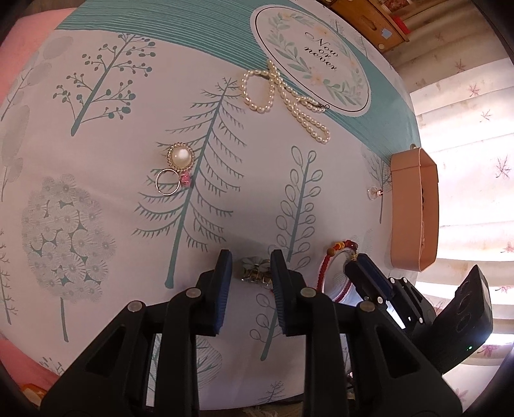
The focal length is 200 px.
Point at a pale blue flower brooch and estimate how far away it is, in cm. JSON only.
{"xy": [255, 273], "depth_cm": 13.3}
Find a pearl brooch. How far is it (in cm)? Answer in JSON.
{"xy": [181, 157], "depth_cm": 11.5}
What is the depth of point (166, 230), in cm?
11.5
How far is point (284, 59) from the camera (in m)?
0.167
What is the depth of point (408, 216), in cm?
19.9
